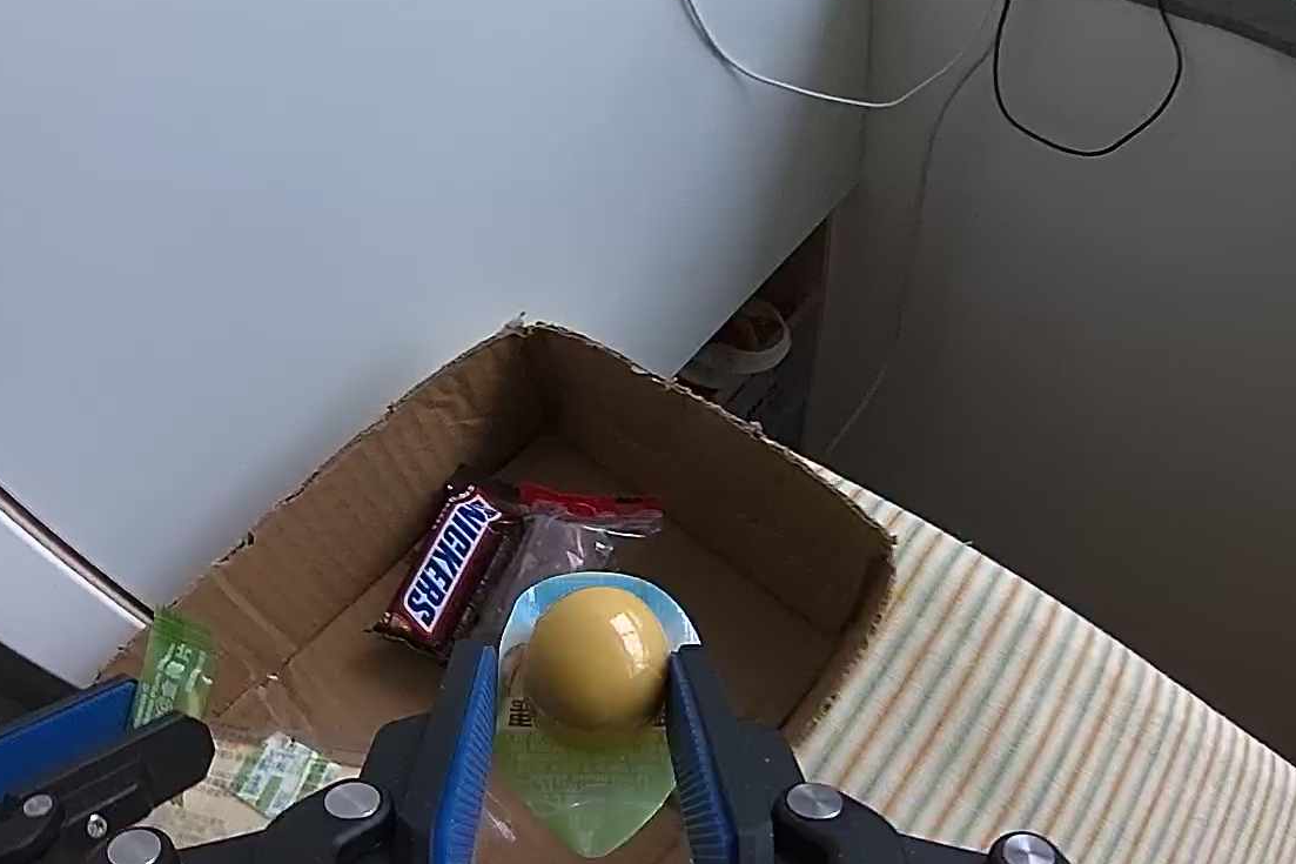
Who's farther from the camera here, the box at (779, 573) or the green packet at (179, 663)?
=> The box.
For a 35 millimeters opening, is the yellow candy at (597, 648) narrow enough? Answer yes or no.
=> Yes.
